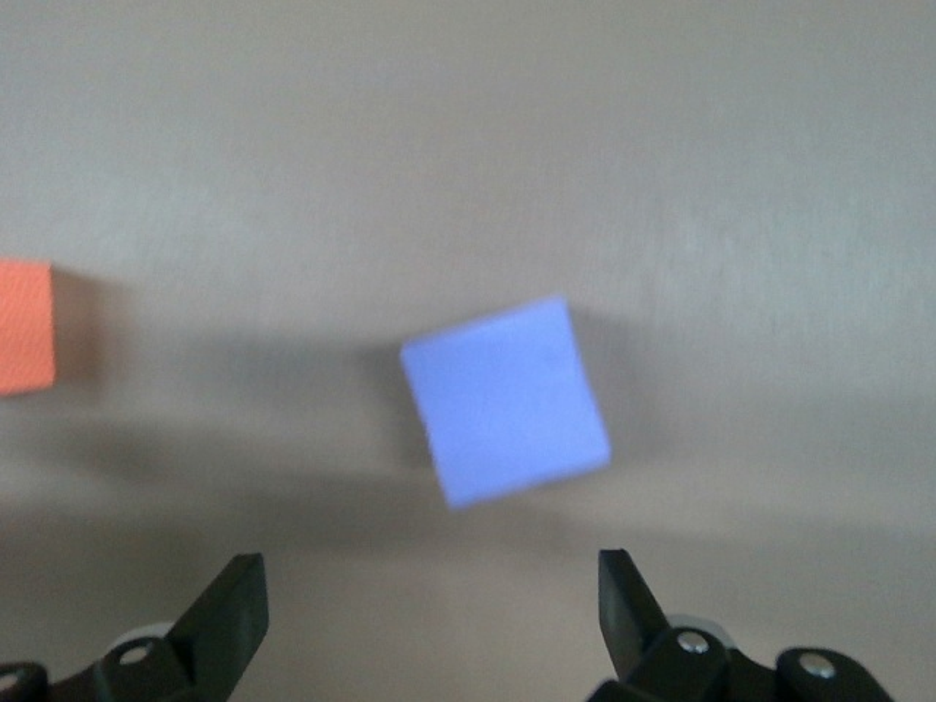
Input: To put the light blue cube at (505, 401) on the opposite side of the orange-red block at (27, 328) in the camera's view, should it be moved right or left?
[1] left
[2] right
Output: [1]
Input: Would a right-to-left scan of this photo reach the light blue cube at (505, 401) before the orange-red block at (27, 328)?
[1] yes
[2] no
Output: [1]
